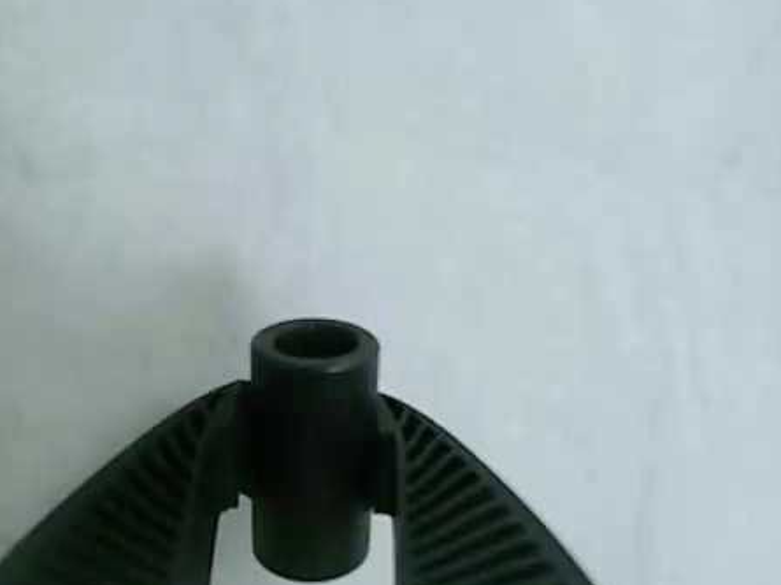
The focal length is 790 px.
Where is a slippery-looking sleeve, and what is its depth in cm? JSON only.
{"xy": [315, 369], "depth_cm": 11.2}
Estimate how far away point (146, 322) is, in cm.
14.8
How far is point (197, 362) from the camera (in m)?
0.15
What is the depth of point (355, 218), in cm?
15.4
